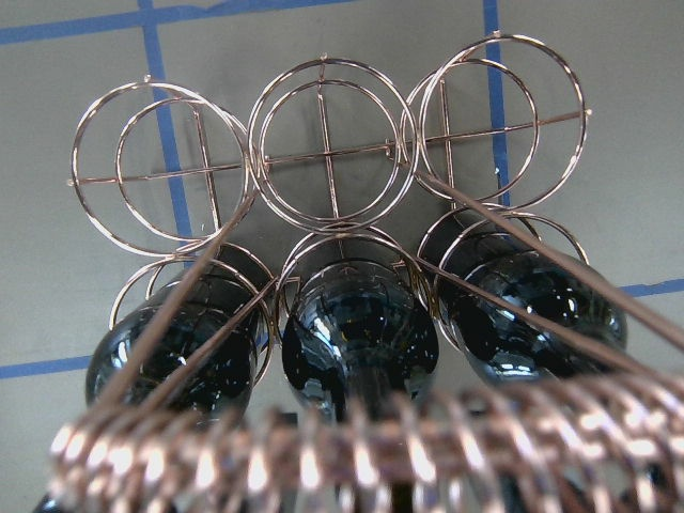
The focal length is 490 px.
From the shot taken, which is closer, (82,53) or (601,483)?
(601,483)

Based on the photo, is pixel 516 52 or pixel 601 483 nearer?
pixel 601 483

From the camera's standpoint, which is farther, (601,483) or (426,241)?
(426,241)

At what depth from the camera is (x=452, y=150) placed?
1.184 feet

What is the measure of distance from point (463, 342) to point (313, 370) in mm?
90

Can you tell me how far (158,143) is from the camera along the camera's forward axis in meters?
0.352

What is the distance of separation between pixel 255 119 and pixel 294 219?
75 millimetres

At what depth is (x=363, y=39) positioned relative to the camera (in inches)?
13.55

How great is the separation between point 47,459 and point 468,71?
44.1 centimetres

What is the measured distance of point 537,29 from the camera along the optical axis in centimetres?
34.9

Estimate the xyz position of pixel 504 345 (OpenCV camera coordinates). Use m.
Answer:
(0.068, 0.040, 0.216)

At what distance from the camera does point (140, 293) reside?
1.217 ft

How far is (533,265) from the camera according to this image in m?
0.220

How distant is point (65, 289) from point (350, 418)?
12.05 inches

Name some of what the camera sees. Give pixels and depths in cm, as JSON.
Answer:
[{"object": "coiled top bar", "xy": [353, 453], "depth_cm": 12.1}, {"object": "wine basket", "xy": [324, 146], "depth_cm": 35.6}]

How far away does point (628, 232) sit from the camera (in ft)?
1.244

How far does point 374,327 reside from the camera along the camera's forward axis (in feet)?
0.603

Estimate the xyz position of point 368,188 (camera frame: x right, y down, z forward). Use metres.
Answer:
(0.015, -0.047, 0.363)
